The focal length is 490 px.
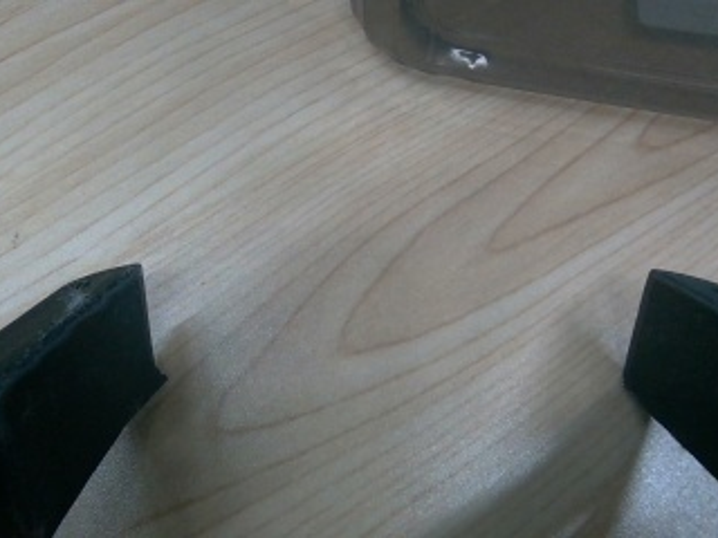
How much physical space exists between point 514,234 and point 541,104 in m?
0.04

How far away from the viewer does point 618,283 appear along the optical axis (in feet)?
0.35

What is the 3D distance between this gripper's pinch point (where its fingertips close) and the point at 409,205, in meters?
0.02

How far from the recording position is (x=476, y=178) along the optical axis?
0.12 m

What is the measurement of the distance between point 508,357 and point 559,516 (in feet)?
0.10

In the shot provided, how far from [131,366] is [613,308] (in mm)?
96

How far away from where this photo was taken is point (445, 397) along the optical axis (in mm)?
97

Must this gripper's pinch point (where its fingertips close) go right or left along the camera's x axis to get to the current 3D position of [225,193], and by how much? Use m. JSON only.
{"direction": "left", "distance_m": 0.038}

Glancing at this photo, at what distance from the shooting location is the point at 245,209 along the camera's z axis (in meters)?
0.11

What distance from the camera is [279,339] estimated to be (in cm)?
10.1

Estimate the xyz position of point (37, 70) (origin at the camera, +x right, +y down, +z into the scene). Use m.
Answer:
(-0.088, -0.054, 0.129)

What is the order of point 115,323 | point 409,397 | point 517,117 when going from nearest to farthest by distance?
point 115,323 → point 409,397 → point 517,117

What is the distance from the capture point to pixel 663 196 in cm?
11.8

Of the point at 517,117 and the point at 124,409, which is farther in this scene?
the point at 517,117

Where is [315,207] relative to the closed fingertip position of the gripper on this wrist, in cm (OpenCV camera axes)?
(-1.6, -2.2, 0.0)

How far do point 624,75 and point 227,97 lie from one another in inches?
3.94

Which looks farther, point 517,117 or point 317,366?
point 517,117

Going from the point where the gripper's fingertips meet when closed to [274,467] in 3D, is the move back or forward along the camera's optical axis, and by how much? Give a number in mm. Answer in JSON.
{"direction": "back", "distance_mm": 23}

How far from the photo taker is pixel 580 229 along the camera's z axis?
11.3cm

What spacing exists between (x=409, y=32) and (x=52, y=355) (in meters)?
0.11

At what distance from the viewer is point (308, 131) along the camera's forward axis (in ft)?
0.40

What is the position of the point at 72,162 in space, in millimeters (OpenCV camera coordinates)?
(-71, -26, 117)

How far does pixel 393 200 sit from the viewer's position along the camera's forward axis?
4.54 inches

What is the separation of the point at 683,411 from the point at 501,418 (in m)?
0.03

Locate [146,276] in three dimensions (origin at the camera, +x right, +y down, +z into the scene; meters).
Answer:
(-0.047, 0.002, 0.106)

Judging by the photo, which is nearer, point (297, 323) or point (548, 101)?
point (297, 323)

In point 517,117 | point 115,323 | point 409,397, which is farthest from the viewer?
point 517,117
